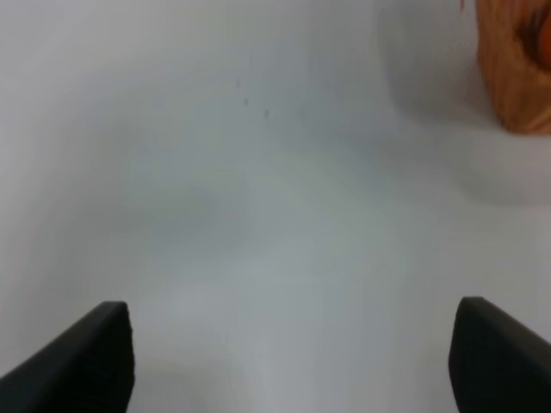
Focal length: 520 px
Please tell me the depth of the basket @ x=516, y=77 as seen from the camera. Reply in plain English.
Depth: 41.8 cm.
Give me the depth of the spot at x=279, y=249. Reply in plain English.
Depth: 40.9 cm.
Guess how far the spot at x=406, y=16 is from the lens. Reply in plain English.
I'd estimate 54.0 cm.
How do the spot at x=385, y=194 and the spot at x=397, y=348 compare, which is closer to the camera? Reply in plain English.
Pretty sure it's the spot at x=397, y=348.
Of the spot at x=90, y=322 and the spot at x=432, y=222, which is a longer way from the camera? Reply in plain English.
the spot at x=432, y=222
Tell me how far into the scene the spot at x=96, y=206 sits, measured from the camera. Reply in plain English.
The spot at x=96, y=206 sits about 42.4 cm away.
